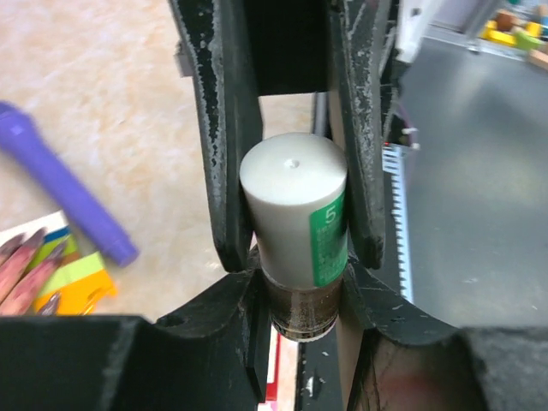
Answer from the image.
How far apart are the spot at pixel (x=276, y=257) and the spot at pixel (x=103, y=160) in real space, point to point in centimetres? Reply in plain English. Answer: Just about 42.6 cm.
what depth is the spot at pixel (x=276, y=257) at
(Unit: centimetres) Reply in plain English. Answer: Depth: 9.0 cm.
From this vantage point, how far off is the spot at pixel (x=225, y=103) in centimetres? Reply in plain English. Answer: I'd estimate 8.0 cm.
